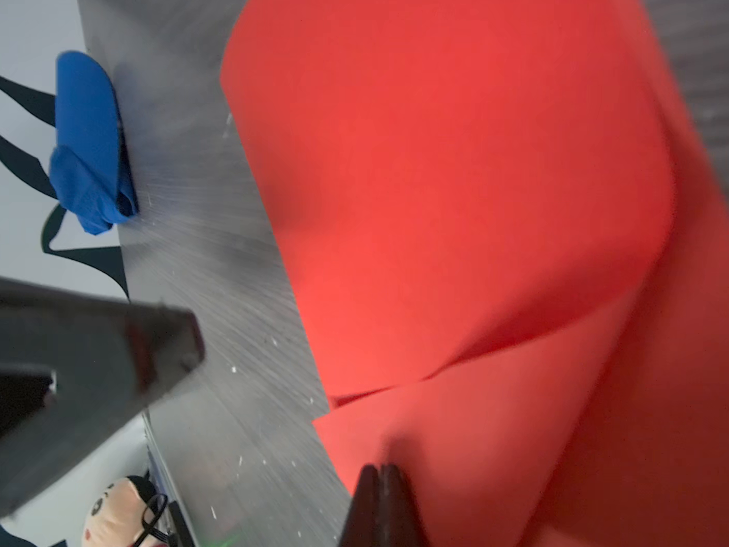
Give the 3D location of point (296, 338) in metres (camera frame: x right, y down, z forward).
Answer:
(-0.024, 0.022, 0.126)

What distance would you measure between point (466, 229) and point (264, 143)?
0.084 m

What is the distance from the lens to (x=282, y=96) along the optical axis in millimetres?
106

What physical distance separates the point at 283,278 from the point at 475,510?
3.55 inches

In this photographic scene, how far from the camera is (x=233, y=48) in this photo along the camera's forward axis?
0.128m

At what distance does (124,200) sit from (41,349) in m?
0.313

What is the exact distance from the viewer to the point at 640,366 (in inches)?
1.80

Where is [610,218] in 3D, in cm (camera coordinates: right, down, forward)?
(3.5, -0.7, 4.7)

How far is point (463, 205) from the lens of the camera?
64 millimetres

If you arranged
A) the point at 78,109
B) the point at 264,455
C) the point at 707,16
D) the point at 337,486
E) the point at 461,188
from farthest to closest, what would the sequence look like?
the point at 78,109
the point at 264,455
the point at 337,486
the point at 461,188
the point at 707,16

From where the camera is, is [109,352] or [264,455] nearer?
[109,352]

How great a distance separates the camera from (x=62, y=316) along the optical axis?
0.076 meters

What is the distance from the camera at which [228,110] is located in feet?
0.462

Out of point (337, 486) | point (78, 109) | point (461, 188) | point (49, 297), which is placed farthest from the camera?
point (78, 109)

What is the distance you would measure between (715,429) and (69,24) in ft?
2.229

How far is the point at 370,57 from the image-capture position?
7.6cm

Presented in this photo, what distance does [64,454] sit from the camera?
0.077 metres

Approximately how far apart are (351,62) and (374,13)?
0.035 ft

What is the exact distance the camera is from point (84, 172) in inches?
13.07

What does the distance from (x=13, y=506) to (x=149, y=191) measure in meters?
0.251

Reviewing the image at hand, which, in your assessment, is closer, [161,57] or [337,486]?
[337,486]

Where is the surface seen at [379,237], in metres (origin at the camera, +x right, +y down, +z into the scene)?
(0.004, -0.008, 0.083)

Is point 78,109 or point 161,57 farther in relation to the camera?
point 78,109
